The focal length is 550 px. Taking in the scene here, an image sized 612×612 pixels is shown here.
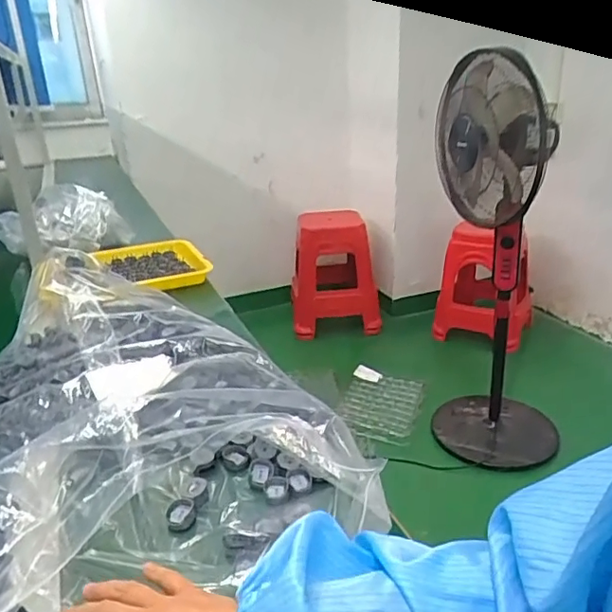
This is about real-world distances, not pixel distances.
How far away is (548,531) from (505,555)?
0.038 m

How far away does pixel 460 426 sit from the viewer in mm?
1770

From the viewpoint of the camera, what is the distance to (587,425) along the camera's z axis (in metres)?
1.883

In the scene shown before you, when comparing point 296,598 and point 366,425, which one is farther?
point 366,425

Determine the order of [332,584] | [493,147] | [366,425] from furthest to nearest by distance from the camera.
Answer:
1. [366,425]
2. [493,147]
3. [332,584]

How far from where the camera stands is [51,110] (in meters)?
2.590

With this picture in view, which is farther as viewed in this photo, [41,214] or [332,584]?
[41,214]

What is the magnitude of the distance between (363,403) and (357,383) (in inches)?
4.71

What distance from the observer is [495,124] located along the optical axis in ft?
4.232

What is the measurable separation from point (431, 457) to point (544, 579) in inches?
55.83

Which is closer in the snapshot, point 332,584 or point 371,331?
point 332,584

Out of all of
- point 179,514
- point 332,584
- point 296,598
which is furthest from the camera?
point 179,514

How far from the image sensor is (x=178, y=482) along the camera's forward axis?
0.587 metres

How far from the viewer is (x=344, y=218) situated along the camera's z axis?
240.2 cm

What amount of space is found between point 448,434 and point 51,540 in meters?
1.445

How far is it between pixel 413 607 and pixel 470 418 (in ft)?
5.035

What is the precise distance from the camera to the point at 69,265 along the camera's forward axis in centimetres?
78.7

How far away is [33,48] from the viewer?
96.26 inches

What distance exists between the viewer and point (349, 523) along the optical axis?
0.522m

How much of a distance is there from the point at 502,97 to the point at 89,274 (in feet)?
3.382

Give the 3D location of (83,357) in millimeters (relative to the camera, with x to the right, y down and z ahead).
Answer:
(-285, 66, 708)

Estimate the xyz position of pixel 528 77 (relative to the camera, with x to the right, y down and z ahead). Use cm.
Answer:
(53.8, -55.4, 133.7)

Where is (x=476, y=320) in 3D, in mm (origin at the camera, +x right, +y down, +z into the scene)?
(735, 63, 2385)
